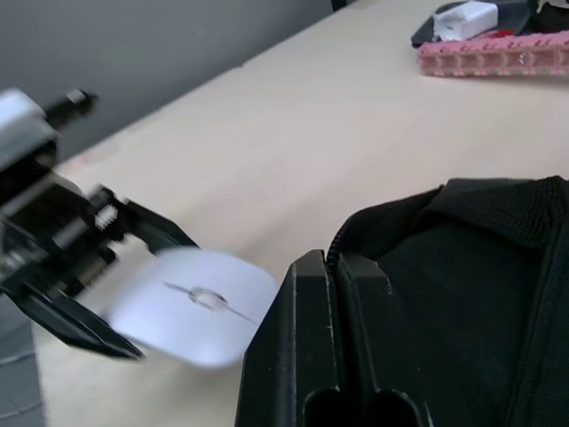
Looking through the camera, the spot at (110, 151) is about 58.5 centimetres away.
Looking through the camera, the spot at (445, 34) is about 48.5 centimetres away.
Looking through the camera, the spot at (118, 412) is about 26.0 centimetres away.
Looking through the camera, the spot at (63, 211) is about 22.7 centimetres away.
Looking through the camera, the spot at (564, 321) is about 8.7 centimetres away.
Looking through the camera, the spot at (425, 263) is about 10.9 centimetres away.
